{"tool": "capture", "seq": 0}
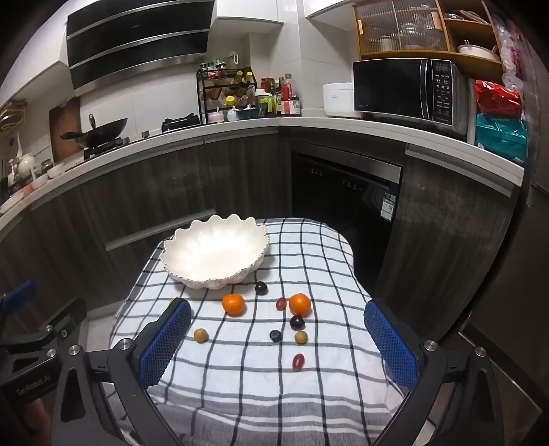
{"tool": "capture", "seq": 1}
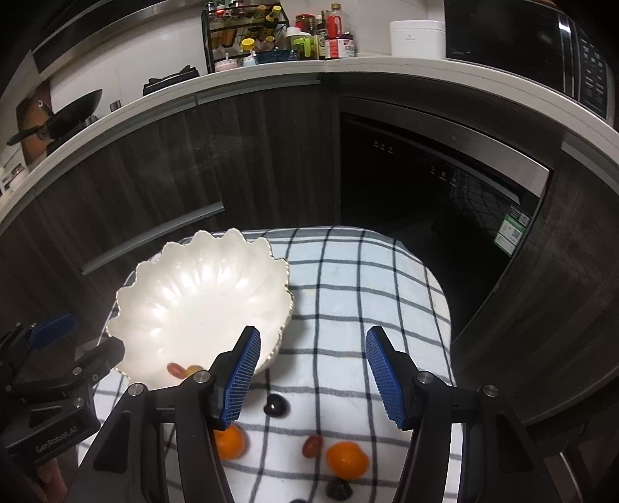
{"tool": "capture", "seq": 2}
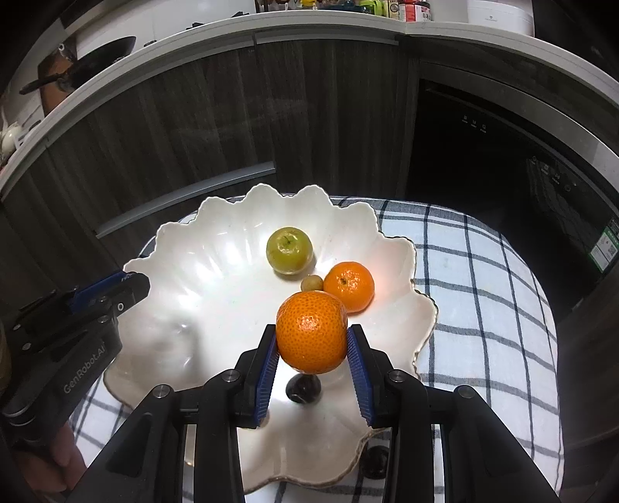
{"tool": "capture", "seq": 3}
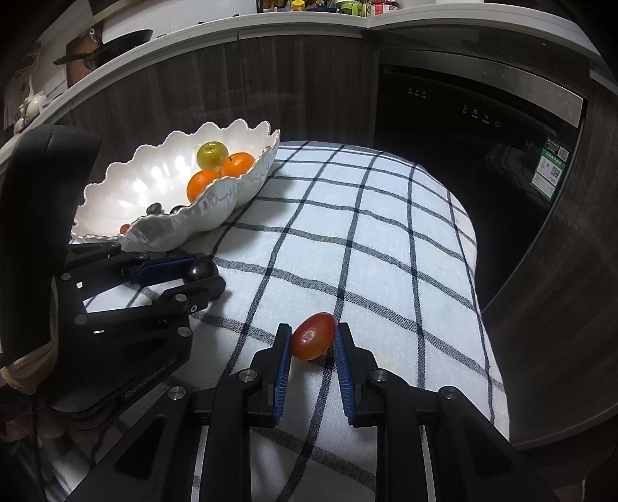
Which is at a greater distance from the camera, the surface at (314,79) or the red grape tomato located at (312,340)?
The surface at (314,79).

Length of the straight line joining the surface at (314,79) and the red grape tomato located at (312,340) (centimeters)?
About 72.4 centimetres.

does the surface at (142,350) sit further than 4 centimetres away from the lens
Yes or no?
Yes.

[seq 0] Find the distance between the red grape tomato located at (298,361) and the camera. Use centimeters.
About 29.6 centimetres.

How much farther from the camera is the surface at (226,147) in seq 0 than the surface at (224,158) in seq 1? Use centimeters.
25.1 centimetres.

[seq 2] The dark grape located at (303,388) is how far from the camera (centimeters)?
About 15.8 centimetres.

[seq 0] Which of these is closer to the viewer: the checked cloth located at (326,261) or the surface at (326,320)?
The surface at (326,320).

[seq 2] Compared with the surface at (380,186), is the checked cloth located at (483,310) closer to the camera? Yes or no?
Yes.

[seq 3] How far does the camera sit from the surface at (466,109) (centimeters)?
About 30.0 centimetres.

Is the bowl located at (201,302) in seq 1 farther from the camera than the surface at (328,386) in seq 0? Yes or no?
Yes.

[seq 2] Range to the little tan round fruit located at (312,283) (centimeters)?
About 22.3 centimetres.

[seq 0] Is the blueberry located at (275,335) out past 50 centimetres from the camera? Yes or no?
No.

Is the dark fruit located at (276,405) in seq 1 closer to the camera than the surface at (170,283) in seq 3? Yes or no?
No.

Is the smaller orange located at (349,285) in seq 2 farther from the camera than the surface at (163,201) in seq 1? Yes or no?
No.

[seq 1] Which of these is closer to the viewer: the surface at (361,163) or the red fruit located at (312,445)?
The red fruit located at (312,445).

